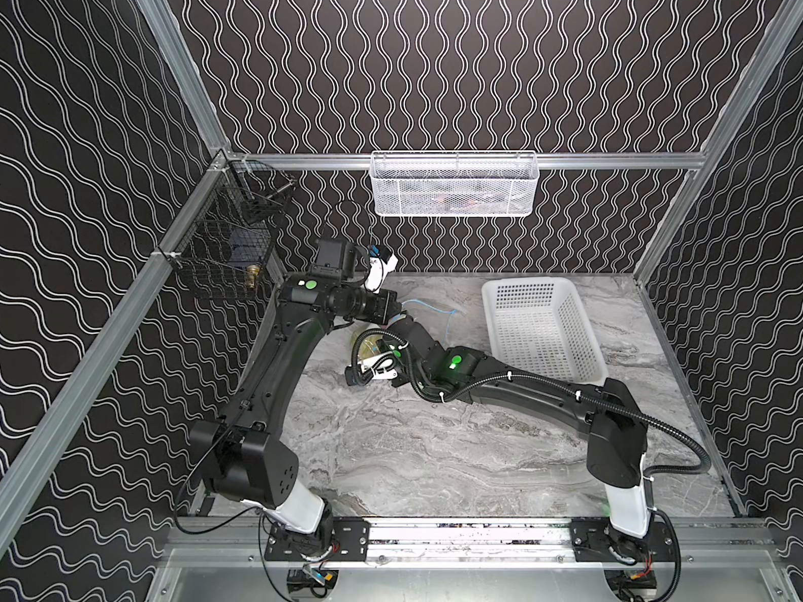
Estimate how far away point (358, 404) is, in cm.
95.0
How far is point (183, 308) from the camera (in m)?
0.807
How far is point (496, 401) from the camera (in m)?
0.550
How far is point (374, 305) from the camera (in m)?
0.691
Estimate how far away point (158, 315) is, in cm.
73.9
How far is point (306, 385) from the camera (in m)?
0.983
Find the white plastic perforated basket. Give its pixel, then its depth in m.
(539, 326), 1.096 m
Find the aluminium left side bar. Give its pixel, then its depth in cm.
(141, 285), 66.6 cm
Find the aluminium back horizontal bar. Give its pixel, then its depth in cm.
(234, 160), 92.5 cm
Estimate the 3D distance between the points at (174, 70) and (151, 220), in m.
0.327
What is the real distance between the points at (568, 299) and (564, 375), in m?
0.219
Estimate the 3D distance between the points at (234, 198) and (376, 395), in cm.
61.9
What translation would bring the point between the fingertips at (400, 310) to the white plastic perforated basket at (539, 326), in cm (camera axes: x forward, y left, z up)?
30.2, -36.9, -4.3
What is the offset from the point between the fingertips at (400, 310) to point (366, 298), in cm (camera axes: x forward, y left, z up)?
-11.7, 4.9, 2.0
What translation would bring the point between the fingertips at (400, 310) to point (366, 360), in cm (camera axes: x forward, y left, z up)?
-9.5, 5.3, -9.4
